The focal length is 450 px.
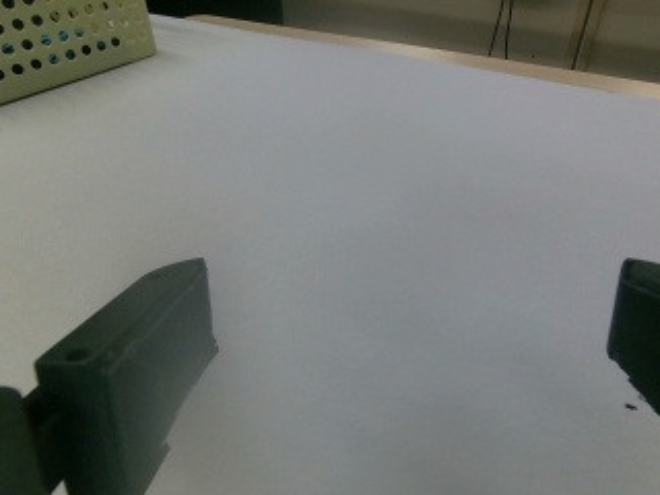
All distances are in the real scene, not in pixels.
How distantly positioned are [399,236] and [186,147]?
0.170 m

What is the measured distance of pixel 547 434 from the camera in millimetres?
143

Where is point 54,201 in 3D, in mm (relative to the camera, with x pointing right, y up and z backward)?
(-158, 27, -272)

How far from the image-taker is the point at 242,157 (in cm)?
29.8

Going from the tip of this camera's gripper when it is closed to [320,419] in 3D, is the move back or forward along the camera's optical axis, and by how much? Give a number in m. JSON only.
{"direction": "forward", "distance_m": 0.044}

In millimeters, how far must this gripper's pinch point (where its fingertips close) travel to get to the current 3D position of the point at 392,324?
77

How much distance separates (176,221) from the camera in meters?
0.249

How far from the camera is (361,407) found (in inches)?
6.18

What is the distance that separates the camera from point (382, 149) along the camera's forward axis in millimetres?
296

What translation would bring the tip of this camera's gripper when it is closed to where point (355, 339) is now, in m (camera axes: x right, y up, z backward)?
(-0.008, -0.030, -0.069)

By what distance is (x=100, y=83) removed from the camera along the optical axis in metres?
0.417

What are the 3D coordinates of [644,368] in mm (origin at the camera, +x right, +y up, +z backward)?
(62, -24, -83)

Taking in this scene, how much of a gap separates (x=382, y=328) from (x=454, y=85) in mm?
269

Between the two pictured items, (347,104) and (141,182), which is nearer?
(141,182)

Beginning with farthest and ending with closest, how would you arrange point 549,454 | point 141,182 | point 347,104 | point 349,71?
1. point 349,71
2. point 347,104
3. point 141,182
4. point 549,454

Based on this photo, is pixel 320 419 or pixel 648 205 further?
pixel 648 205

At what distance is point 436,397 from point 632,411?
0.221 ft

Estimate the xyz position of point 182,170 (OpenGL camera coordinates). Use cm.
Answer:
(-9.2, 4.9, -29.2)

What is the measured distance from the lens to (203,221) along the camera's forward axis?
248mm

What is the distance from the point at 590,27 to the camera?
1.207 meters

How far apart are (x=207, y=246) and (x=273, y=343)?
7.4 cm

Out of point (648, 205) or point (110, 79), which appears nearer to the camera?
point (648, 205)

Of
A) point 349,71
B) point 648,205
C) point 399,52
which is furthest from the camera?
point 399,52

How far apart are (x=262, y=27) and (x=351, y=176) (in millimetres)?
423

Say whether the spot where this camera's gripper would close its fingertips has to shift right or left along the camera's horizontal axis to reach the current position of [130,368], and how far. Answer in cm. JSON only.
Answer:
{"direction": "left", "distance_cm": 4.6}

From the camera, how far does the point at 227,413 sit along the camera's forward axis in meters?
0.160

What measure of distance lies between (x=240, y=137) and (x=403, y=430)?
239 millimetres
